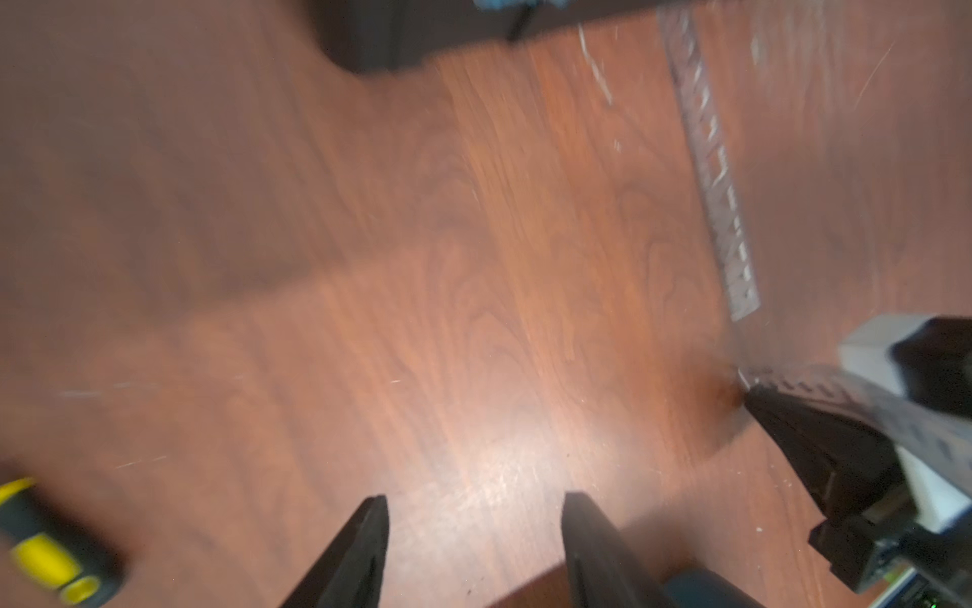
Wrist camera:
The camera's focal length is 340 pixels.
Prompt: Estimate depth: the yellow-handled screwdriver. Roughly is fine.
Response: Approximately 14 centimetres.

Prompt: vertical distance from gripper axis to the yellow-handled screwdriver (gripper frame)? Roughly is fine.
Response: Jog 7 centimetres down.

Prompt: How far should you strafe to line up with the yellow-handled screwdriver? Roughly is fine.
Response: It comes to 17 centimetres to the left.

